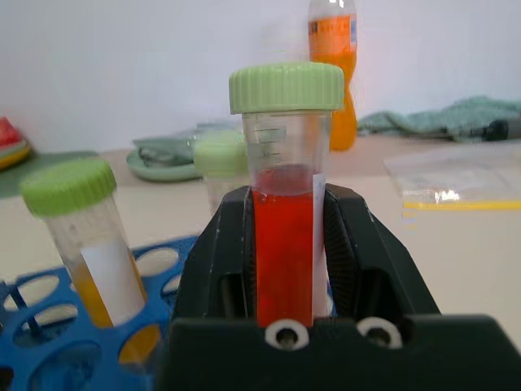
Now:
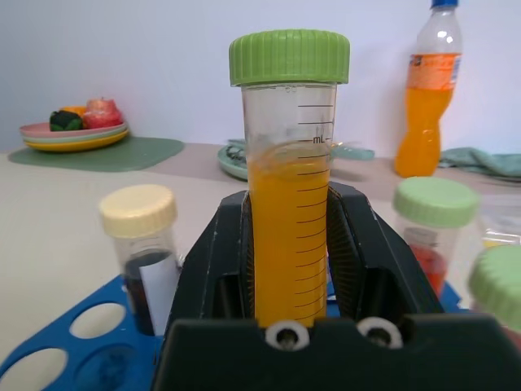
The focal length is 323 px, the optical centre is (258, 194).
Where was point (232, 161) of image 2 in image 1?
[144, 164]
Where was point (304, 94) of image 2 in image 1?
moved
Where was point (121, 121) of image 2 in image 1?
[19, 139]
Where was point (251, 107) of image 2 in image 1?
moved
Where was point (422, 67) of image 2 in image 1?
[319, 33]
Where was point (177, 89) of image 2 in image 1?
[76, 94]
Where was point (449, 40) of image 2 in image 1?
[341, 4]
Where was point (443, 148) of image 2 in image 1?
[358, 116]
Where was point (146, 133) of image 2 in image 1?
[52, 149]
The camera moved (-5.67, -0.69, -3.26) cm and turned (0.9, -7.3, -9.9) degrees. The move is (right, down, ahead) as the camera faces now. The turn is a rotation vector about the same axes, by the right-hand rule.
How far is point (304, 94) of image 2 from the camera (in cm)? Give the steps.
Match in image 1: it moved, so can't triangulate
Depth ≈ 7.8 cm
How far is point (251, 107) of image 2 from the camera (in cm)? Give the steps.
Match in image 1: it moved, so can't triangulate
Depth ≈ 8.5 cm
